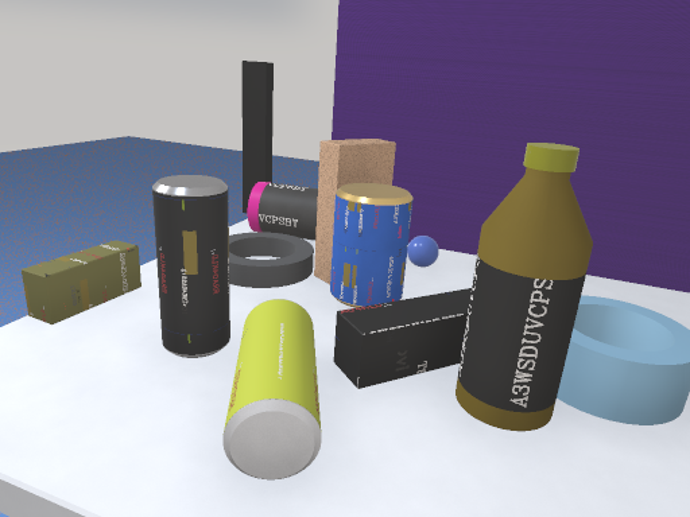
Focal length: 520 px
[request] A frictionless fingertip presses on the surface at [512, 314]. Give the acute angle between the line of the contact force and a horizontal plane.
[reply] 0 deg
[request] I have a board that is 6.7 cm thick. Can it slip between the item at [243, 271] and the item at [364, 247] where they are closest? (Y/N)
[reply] N
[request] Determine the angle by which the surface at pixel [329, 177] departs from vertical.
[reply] 0 deg
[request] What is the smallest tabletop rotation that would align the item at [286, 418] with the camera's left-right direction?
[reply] 85 deg
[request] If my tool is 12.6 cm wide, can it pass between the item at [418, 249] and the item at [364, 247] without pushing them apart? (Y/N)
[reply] N
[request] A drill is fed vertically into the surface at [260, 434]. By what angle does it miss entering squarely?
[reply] 90 deg
